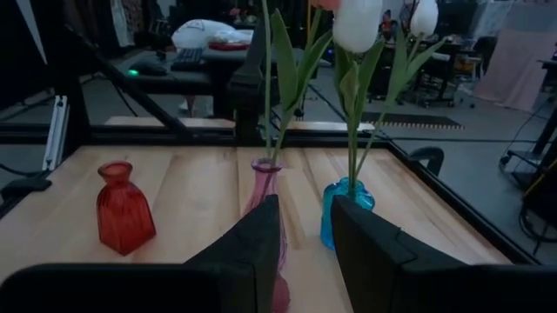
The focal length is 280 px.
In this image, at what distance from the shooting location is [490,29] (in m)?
4.059

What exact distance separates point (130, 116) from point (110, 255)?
0.486m

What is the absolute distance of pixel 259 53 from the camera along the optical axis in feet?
2.077

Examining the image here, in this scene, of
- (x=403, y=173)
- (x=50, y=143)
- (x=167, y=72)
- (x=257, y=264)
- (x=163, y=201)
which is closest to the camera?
(x=257, y=264)

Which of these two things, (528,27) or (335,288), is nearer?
(335,288)

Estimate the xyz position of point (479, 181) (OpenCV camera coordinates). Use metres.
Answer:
(1.635, 0.195, 2.313)

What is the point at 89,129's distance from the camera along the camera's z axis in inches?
23.47

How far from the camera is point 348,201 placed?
0.099 meters

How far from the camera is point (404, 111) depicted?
12.895ft

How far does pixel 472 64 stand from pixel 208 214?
16.263 feet

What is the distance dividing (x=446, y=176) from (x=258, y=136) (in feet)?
7.301

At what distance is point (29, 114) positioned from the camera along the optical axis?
2595mm

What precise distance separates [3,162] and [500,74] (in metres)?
5.472

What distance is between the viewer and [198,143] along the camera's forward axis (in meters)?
0.641

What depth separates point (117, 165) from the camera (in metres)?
0.340

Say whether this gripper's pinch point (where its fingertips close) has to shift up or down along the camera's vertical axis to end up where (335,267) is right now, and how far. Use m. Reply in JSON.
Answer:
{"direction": "down", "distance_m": 0.124}

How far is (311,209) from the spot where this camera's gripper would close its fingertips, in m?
0.372

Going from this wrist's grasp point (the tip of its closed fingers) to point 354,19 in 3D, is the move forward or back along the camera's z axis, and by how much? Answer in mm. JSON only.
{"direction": "forward", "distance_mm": 102}

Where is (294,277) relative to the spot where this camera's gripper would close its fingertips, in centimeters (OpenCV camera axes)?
(0.6, 12.9, 23.7)

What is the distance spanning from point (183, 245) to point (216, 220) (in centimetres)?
6.4

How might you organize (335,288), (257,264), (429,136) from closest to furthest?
1. (257,264)
2. (335,288)
3. (429,136)

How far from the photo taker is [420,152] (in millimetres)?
638

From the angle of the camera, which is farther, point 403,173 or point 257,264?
point 403,173

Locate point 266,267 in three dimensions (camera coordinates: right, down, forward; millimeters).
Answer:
(-4, 27, 70)

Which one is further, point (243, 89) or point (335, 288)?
point (243, 89)

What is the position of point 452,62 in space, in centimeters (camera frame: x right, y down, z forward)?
(243.7, -136.5, 399.2)

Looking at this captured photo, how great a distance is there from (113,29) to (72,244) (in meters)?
4.108
